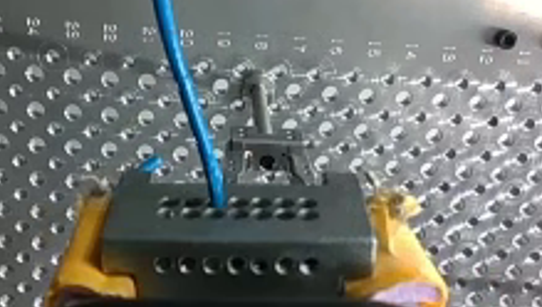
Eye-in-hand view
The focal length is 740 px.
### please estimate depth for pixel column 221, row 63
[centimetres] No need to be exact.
About 43 cm from the camera.

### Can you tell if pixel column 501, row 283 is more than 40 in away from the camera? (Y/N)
N

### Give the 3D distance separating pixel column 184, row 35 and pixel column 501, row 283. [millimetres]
That's roughly 253 mm.

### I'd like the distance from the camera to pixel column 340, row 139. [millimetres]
Roughly 444 mm from the viewpoint.

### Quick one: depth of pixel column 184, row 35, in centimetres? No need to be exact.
The camera is 42 cm from pixel column 184, row 35.

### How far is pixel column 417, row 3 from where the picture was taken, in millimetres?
It's about 421 mm away.

